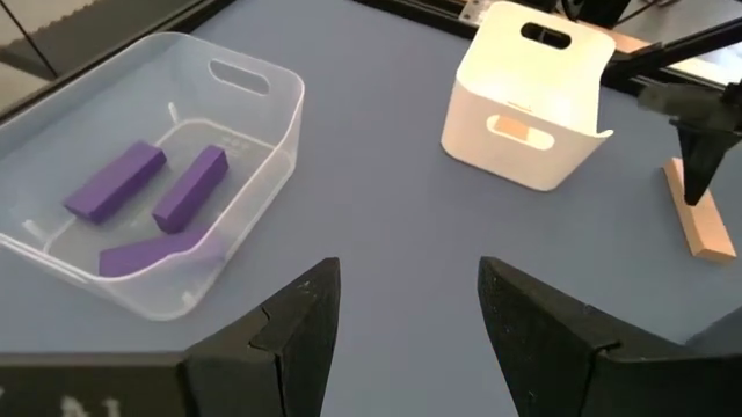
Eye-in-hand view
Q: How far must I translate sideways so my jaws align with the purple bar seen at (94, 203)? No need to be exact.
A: Left 21 cm
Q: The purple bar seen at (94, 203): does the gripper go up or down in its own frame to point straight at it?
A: Down
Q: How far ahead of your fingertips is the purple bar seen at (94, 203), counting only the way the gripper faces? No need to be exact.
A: 16 cm
